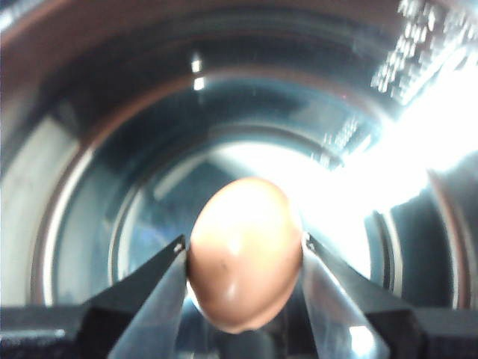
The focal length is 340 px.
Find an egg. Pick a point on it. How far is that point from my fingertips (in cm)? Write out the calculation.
Where the fingertips would meet: pixel (244, 243), depth ≈ 13.4 cm
Egg: pixel (244, 253), depth ≈ 10.7 cm
Forward = object depth − fingertip depth = 10.7 − 13.4 = -2.7 cm
Right of the fingertips ≈ 0.0 cm
Down from the fingertips ≈ -0.2 cm
Straight-line distance = √(forward² + right² + down²) = √((-2.7)² + 0.0² + (-0.2)²) = 2.7 cm
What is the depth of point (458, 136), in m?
0.138
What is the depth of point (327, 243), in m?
0.179
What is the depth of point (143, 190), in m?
0.190
